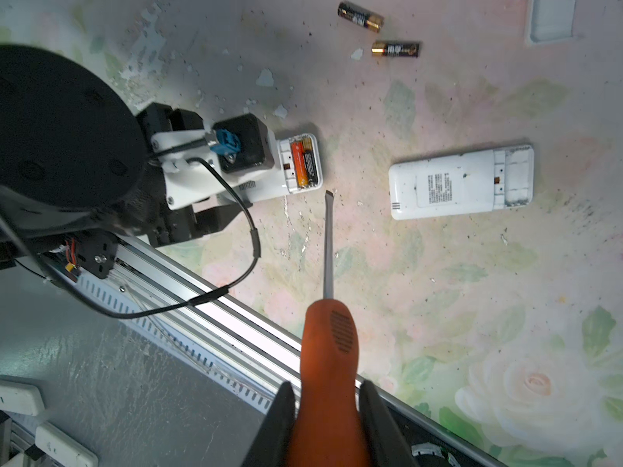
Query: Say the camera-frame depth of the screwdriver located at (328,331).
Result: 9.6cm
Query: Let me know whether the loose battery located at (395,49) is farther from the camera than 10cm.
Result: Yep
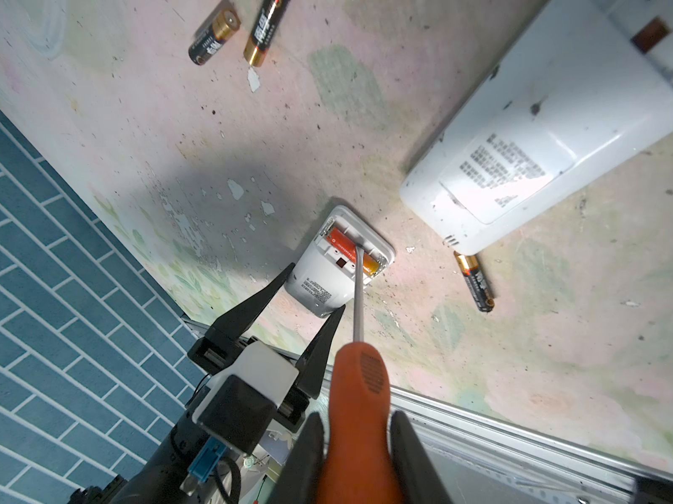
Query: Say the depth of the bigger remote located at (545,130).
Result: 9.8cm
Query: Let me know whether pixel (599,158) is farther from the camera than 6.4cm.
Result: Yep
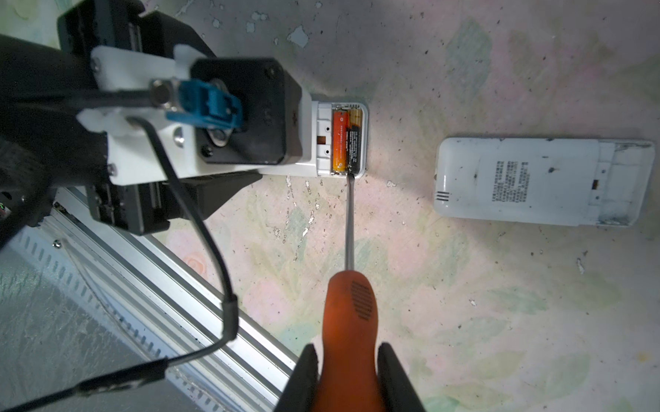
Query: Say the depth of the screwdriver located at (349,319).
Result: 9.1cm
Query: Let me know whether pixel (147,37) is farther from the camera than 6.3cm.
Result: Yep
